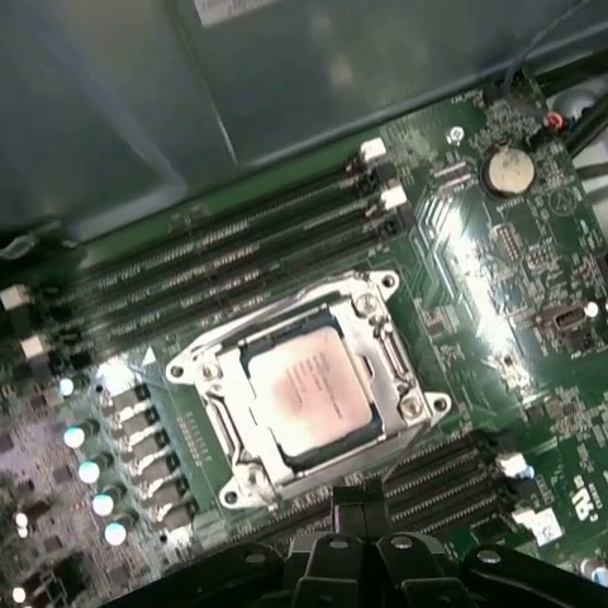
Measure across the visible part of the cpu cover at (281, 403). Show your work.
Physical span ≈ 8.4 cm
Opposite edges: (214, 432), (406, 351)
Span in the image = √((406 - 214)² + (432 - 351)²) = 208 px
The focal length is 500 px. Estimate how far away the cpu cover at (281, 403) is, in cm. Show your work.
Distance = focal length · physical span / span in the image = 500 · 8.4 / 208 = 20.2 cm
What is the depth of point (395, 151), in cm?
21.3
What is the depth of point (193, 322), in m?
0.20
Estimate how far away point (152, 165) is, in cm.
16.8
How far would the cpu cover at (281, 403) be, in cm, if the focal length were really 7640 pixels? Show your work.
Distance = focal length · physical span / span in the image = 7640 · 8.4 / 208 = 308.5 cm
